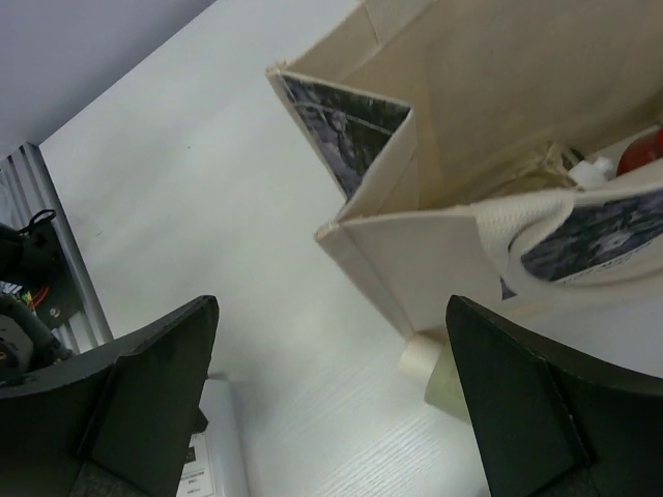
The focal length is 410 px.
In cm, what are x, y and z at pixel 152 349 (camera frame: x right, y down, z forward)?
(-4.5, 2.4, 10.0)

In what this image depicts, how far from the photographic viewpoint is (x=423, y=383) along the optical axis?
393 mm

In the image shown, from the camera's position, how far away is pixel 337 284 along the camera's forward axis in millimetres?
487

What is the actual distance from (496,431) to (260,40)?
2.334ft

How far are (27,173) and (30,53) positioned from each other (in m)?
0.208

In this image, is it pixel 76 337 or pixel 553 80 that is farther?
pixel 76 337

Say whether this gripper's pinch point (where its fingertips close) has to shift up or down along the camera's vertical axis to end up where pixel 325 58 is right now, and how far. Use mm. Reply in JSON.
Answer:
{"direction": "up", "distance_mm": 117}

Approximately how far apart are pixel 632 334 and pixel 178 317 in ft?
1.391

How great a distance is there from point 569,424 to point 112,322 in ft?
2.028

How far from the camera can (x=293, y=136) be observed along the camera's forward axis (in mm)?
580

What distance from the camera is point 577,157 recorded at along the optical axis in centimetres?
41.1

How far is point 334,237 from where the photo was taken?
0.195 m

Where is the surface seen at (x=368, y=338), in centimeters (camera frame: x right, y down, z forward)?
(3.7, 9.5, 45.5)

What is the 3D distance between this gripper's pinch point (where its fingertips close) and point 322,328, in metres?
0.332

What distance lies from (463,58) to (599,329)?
0.297m

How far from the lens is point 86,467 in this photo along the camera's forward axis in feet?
0.242

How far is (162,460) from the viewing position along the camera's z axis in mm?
104

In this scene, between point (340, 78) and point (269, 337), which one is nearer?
point (340, 78)

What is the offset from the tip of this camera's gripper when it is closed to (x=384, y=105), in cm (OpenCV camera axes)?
(2.5, -8.9, 4.2)

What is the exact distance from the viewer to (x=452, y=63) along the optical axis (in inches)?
10.00

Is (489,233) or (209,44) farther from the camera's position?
(209,44)

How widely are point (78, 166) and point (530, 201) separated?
77.0 cm

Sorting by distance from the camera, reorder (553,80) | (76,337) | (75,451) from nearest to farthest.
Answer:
1. (75,451)
2. (553,80)
3. (76,337)

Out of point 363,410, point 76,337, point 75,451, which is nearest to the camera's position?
point 75,451

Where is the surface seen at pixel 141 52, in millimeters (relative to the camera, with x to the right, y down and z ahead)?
(-379, -392, 783)

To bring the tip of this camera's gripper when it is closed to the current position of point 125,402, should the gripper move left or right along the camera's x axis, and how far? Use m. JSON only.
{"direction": "left", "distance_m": 0.044}

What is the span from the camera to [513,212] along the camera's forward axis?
0.549ft
